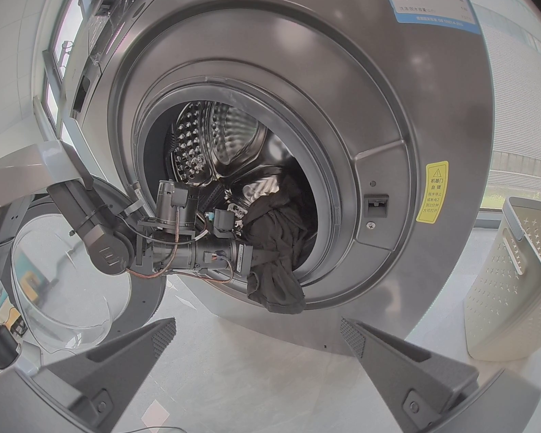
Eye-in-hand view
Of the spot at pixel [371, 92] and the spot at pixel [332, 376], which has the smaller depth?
the spot at pixel [371, 92]
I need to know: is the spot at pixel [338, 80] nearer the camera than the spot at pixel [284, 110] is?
yes
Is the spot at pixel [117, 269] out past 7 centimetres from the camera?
yes
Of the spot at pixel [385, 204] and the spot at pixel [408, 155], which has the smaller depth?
the spot at pixel [408, 155]
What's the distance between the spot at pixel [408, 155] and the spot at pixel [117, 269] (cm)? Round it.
31 centimetres
